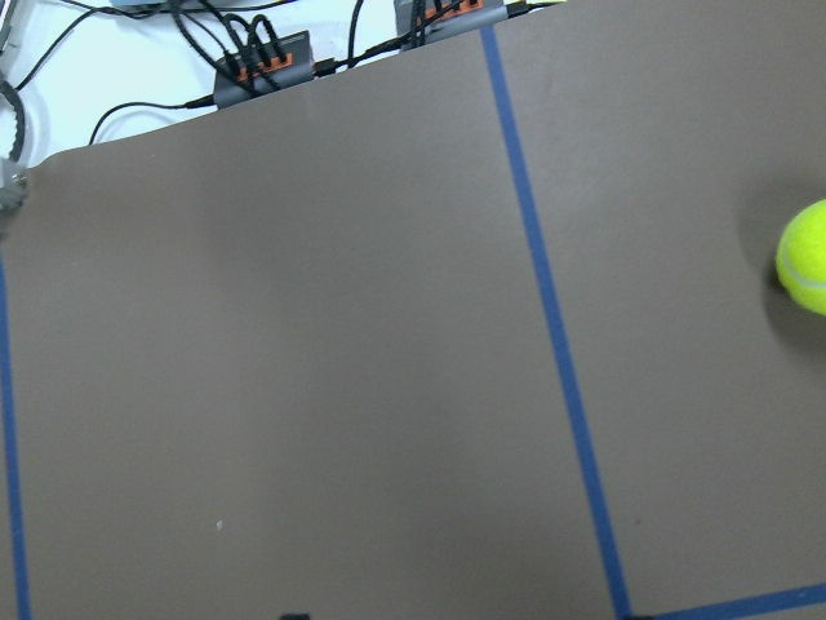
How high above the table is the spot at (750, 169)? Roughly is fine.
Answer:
~0.00 m
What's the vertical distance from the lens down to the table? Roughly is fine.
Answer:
~0.39 m
